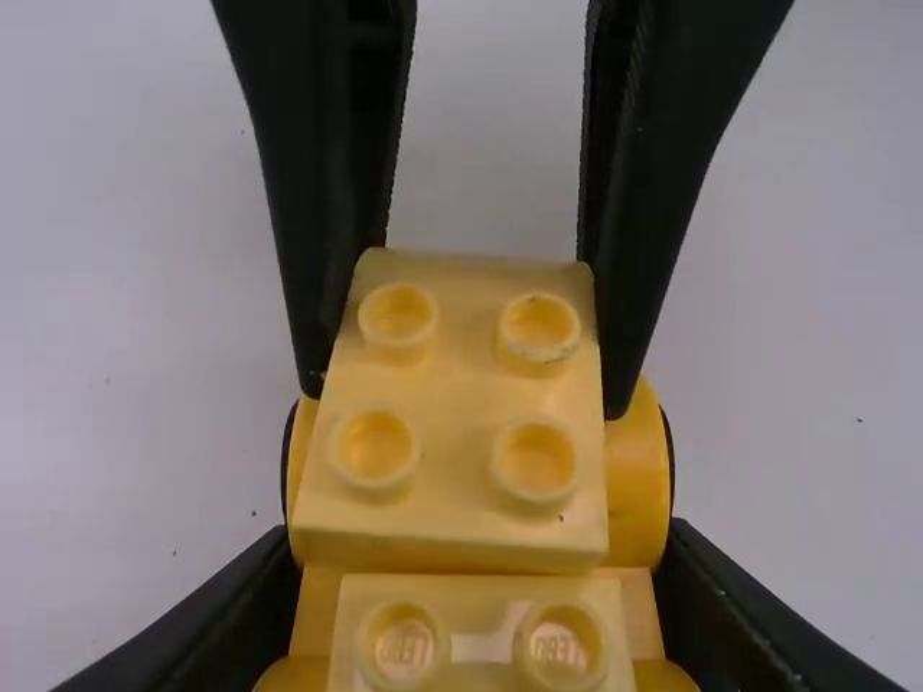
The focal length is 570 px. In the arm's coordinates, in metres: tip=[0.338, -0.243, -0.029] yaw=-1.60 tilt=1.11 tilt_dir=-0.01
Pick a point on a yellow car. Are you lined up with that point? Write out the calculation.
Yellow car: at (635, 483)
Going straight down, the gripper lands at: (476, 555)
Error right in the image ≈ 0.023 m
Error up in the image ≈ 0.003 m
Image right, in the arm's axes = (cos(yaw), sin(yaw)) = (cos(-1.60), sin(-1.60)) = (-0.029, -1.000)
Image up, in the arm's axes = (-sin(yaw), cos(yaw)) = (1.000, -0.029)
Move = error right * image right + error up * image up = 0.023 * (-0.029, -1.000) + 0.003 * (1.000, -0.029) = (0.002, -0.023) m
Goal = tip + move = (0.338, -0.243) + (0.002, -0.023) = (0.340, -0.266) m
Length of the move = sqrt(0.002^2 + (-0.023)^2) = 0.023 m
Lined up (within 0.02 m)? 0.023 >= 0.02, so no
